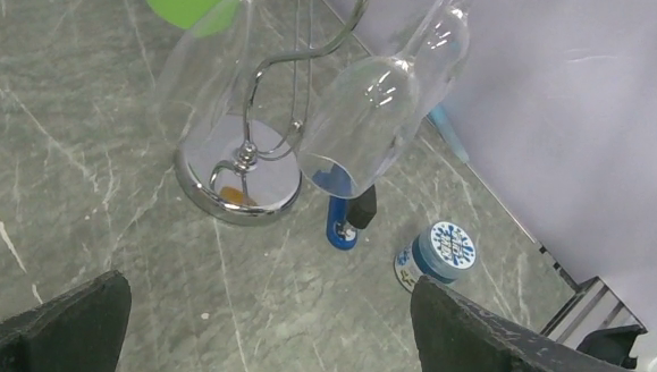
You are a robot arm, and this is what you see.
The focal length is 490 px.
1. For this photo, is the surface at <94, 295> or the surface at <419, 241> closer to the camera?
The surface at <94, 295>
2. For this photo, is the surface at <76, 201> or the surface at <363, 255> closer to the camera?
The surface at <76, 201>
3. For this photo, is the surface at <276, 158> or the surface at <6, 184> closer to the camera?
The surface at <6, 184>
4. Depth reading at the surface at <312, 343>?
~472 millimeters
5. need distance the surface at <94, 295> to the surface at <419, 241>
~459 millimeters
